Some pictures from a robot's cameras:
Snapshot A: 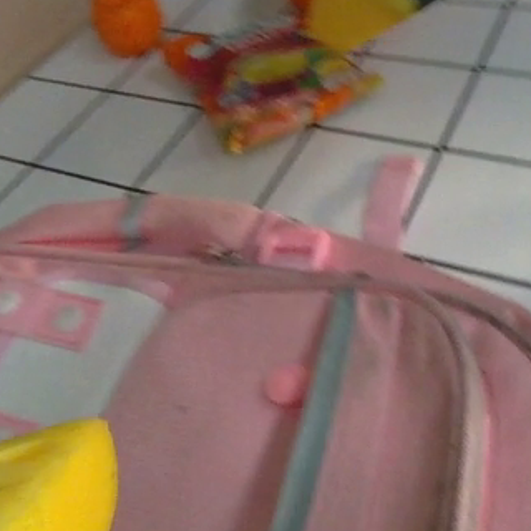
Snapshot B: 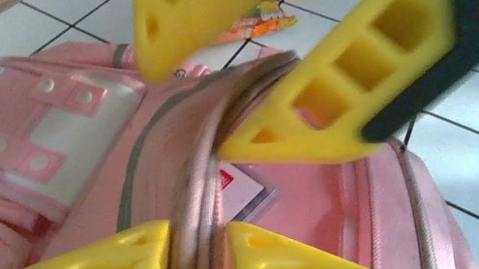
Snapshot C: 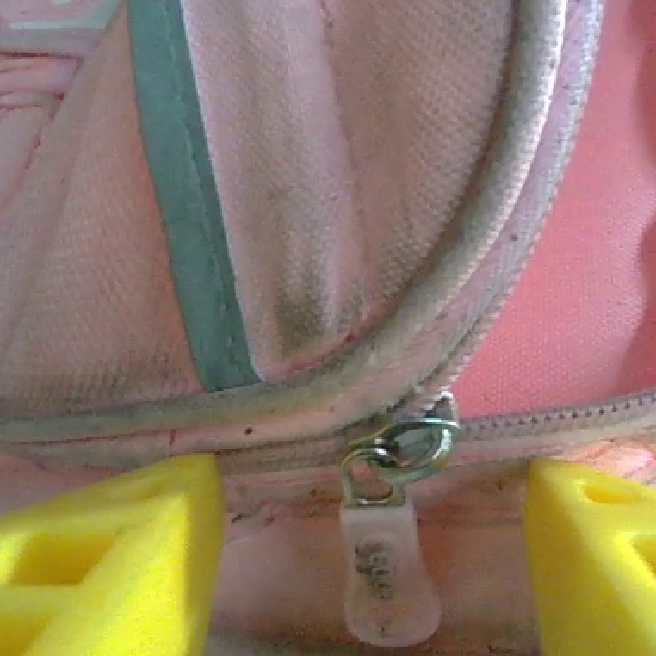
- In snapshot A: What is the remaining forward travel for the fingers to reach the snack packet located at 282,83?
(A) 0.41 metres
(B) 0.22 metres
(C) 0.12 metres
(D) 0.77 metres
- A
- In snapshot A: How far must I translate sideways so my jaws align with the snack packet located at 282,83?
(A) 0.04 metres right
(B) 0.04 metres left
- B
